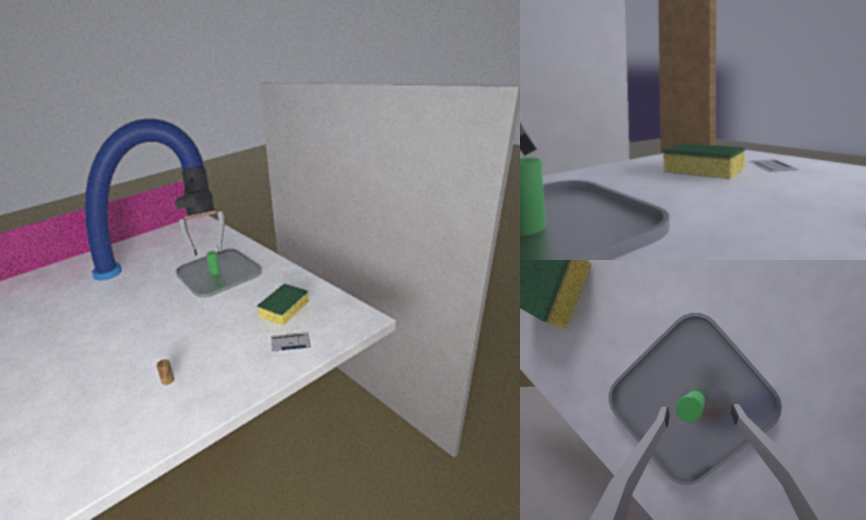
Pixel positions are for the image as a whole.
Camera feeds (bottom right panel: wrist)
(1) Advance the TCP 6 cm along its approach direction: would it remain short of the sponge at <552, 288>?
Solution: yep
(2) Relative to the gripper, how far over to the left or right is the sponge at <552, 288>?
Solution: left: 20.6 cm
